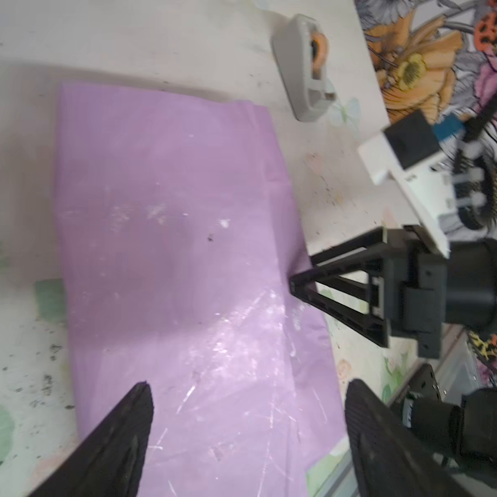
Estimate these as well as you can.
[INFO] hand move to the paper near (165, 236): Left by 54 millimeters; up by 8 millimeters; forward by 102 millimeters.
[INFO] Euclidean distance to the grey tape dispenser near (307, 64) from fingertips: 392 millimeters.
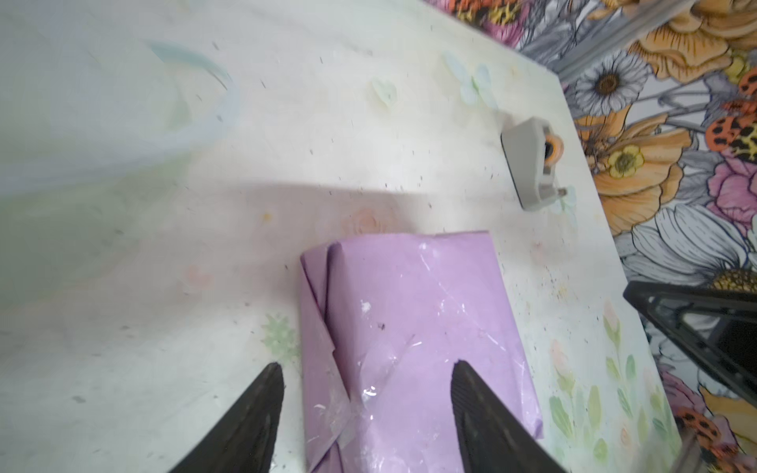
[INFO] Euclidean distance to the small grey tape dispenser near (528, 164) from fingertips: 388 millimeters.
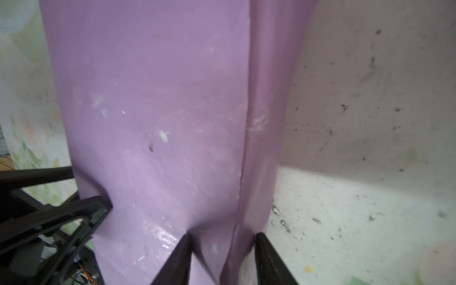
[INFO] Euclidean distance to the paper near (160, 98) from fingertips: 81 millimeters.
